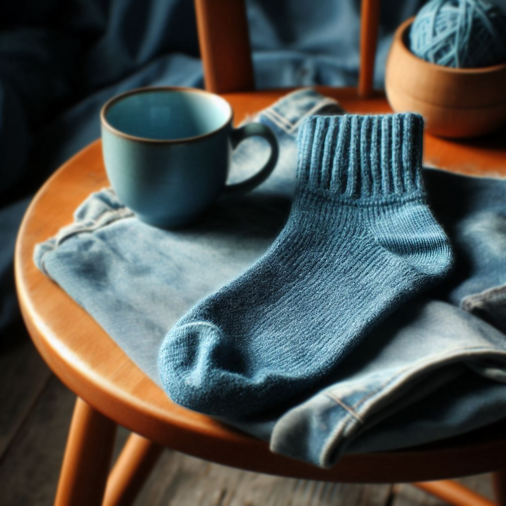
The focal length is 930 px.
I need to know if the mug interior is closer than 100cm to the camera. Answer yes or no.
yes
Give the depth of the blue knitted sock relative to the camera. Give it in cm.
59.3cm
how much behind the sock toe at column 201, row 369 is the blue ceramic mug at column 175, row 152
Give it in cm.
10.2cm
